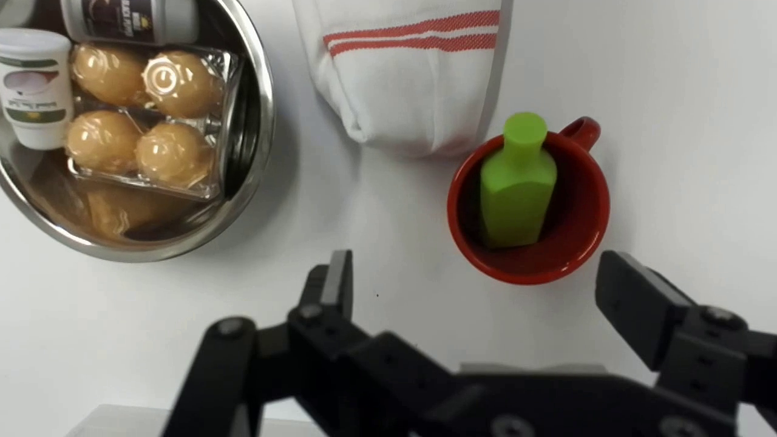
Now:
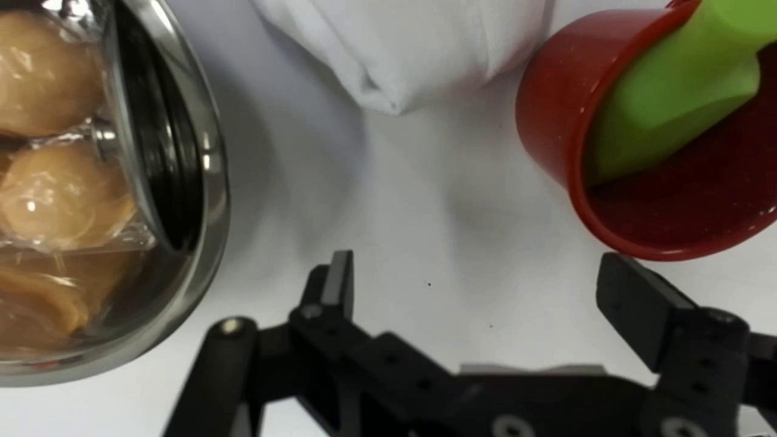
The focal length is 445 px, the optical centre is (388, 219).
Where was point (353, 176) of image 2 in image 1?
[345, 199]
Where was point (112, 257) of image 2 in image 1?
[182, 198]
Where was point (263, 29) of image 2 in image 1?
[315, 97]
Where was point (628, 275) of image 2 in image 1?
on the gripper
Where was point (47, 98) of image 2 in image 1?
[189, 98]
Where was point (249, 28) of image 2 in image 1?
[307, 95]
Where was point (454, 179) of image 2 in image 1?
[411, 218]
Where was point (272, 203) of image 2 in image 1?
[288, 204]
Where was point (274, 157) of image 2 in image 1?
[298, 174]
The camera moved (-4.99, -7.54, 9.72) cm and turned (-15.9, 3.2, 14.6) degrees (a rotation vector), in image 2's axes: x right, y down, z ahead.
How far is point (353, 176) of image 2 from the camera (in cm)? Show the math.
Same point in image 1: (345, 199)
Lens distortion: small
Without the rotation = (345, 199) rotated by (15.9, -3.2, -14.6) degrees = (297, 87)
Shift in y = 87 − 176 = -89 px
Pixels from centre = 87 − 219 = -132 px
Depth = (focal length × move down − pixels from centre × move ahead) ÷ shift = (445 × (-7.54) − (-132) × 9.72) ÷ (-89) = (-3355.3 − (-1283.04)) ÷ (-89) = -2072.26 ÷ (-89) = 23.3 cm
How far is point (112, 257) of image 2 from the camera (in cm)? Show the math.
Same point in image 1: (182, 198)
Lens distortion: small
Without the rotation = (182, 198) rotated by (15.9, -3.2, -14.6) degrees = (128, 129)
Shift in y = 129 − 257 = -128 px
Pixels from centre = 129 − 219 = -90 px
Depth = (focal length × move down − pixels from centre × move ahead) ÷ shift = (445 × (-7.54) − (-90) × 9.72) ÷ (-128) = (-3355.3 − (-874.8)) ÷ (-128) = -2480.5 ÷ (-128) = 19.4 cm
